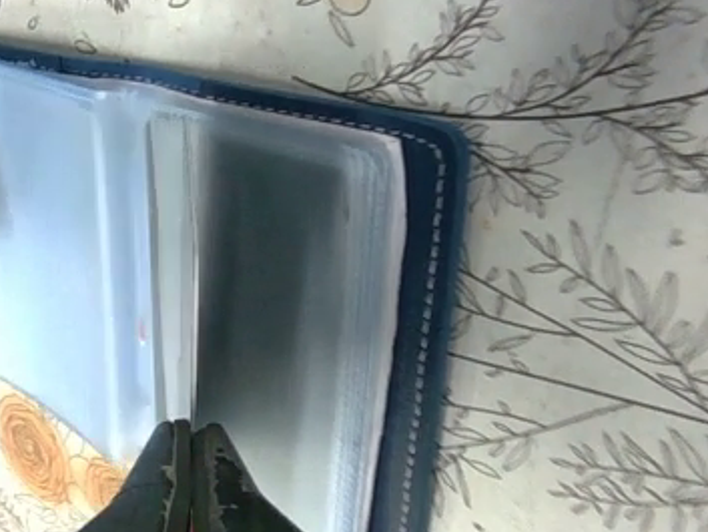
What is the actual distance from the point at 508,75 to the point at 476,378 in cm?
5.4

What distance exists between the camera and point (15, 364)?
24.8cm

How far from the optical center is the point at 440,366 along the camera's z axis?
16.8 centimetres

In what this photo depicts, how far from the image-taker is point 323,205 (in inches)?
6.60

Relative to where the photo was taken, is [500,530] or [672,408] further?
[500,530]

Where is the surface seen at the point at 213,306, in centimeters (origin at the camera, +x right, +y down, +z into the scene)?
(-3.2, 0.9, 19.3)

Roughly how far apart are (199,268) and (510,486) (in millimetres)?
79

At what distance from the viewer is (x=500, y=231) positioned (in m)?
0.154

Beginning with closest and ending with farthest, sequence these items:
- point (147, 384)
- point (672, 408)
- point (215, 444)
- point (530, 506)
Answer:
point (215, 444) → point (672, 408) → point (530, 506) → point (147, 384)

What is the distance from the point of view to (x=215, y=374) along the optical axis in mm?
199

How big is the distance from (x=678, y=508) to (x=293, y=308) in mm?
78

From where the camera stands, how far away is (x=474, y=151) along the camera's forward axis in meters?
0.152

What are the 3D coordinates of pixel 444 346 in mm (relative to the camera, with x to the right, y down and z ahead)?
(16, 15, 166)

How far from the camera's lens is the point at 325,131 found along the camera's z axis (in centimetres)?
16.2

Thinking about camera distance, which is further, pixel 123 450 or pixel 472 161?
pixel 123 450

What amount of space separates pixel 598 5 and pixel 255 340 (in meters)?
0.094

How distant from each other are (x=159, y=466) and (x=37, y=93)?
120 mm

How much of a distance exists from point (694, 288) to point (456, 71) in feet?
0.163

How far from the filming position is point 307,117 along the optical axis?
0.166 metres

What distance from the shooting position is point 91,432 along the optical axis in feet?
0.763

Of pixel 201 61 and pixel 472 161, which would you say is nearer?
pixel 472 161

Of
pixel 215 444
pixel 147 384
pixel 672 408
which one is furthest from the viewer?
pixel 147 384

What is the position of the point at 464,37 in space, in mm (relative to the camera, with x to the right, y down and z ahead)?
(17, -36, 147)
